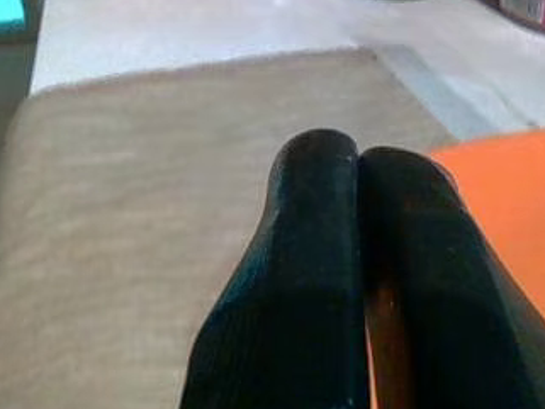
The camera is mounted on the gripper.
Next, the distance between the surface at column 145, row 343 and the surface at column 2, row 406. Give it in cm. Roughly is fine. Write numbers in words. Four centimetres.
how far the surface at column 294, row 95 from the surface at column 4, row 382
Give it in cm. Roughly is fine. Write numbers in words. Seventeen centimetres.
camera to the surface at column 294, row 95 distance pls
Give it in cm. Roughly is fine. Write numbers in words. Thirty centimetres.
In this picture, how far from the camera is the surface at column 2, row 406? Give it in cm. Roughly is fine. Write numbers in words. Eighteen centimetres.
How far away from the viewer does the surface at column 53, row 121 sit? Give it in cm. Roughly is fine. Write numbers in words. Twenty-nine centimetres.
